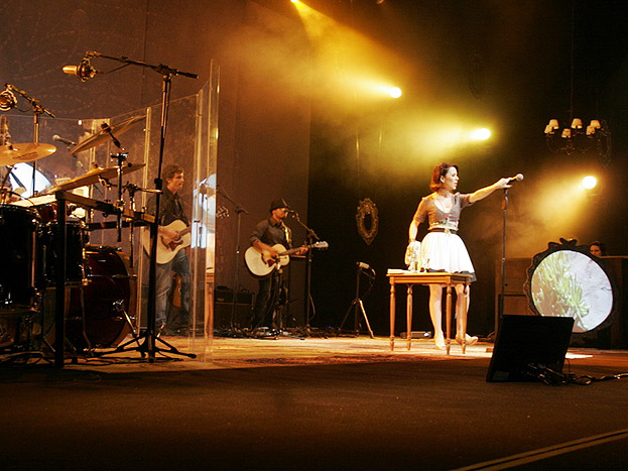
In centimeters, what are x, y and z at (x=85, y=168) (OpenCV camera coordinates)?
(-201, -58, 598)

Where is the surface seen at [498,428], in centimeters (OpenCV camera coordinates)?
(53, 56, 196)

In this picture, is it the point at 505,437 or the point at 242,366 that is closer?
the point at 505,437

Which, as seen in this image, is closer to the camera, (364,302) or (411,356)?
(411,356)

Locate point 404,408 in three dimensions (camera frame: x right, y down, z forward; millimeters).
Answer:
(308, 588, 2302)

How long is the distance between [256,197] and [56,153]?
416 centimetres

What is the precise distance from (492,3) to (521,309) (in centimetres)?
467

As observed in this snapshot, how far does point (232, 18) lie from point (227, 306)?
14.1 ft

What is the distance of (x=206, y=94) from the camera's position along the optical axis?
4459 millimetres

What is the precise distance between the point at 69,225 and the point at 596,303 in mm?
6026

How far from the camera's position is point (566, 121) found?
10173mm

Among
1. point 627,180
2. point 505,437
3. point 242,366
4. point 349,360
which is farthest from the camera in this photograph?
point 627,180

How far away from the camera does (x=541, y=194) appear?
10.1m

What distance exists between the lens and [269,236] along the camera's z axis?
9.17 m

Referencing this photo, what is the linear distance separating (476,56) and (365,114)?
189cm

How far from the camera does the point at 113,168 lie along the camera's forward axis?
3826 millimetres

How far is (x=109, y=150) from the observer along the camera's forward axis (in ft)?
19.0

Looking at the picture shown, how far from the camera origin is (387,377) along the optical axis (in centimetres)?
342

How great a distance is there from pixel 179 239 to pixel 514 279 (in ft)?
14.9

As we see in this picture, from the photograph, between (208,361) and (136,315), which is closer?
(208,361)

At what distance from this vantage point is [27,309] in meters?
3.49

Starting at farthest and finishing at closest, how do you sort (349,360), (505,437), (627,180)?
(627,180), (349,360), (505,437)

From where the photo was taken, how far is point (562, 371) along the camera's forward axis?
150 inches
